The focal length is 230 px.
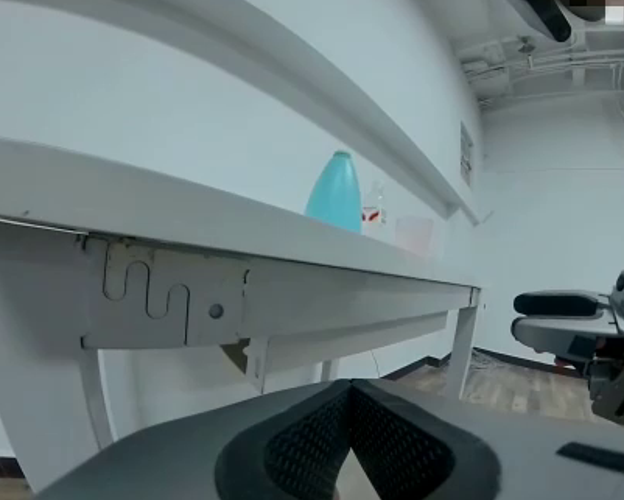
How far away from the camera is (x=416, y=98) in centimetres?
117.4

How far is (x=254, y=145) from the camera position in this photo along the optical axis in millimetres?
775

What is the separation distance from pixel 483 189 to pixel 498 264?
35.09 inches

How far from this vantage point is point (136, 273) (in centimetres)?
9.7

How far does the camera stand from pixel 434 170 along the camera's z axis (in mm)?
1378

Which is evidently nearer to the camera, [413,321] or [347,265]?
[347,265]

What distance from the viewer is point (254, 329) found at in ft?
0.46

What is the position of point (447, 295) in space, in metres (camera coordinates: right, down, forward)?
(0.234, 0.077, 0.361)

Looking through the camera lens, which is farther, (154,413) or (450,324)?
(450,324)

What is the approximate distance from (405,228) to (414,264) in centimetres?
26.7

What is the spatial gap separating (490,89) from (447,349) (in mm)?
2966

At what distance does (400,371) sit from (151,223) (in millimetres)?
1788

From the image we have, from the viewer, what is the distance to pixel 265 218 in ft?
0.35

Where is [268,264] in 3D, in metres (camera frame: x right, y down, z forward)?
(-0.026, 0.008, 0.141)

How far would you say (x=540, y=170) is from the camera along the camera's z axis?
177.9cm

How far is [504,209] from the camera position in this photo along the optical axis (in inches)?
79.94

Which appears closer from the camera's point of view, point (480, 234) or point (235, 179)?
point (235, 179)

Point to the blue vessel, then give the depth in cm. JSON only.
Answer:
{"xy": [333, 192], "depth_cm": 30.0}

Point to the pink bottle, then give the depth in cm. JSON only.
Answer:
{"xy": [413, 237], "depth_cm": 44.7}
